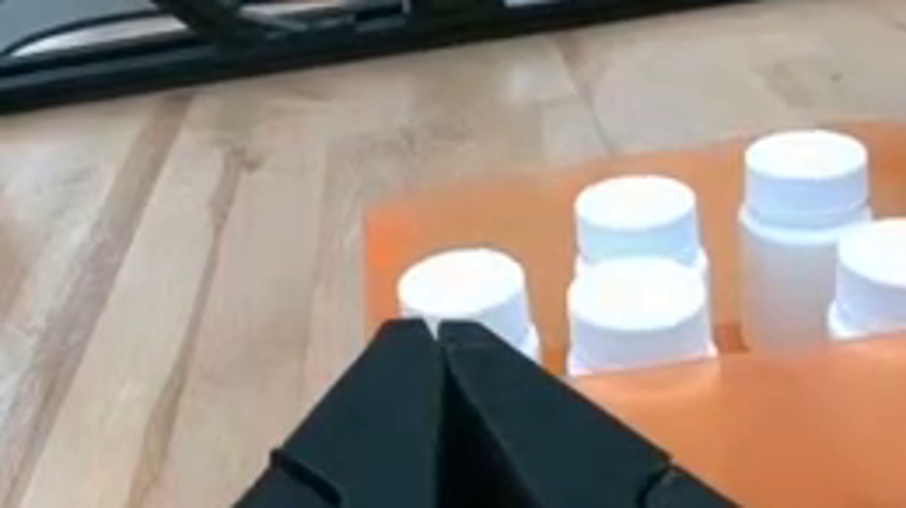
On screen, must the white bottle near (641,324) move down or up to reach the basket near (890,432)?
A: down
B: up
A
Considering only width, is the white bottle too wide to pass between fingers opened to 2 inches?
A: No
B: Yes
A
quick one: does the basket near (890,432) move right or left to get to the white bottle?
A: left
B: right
A
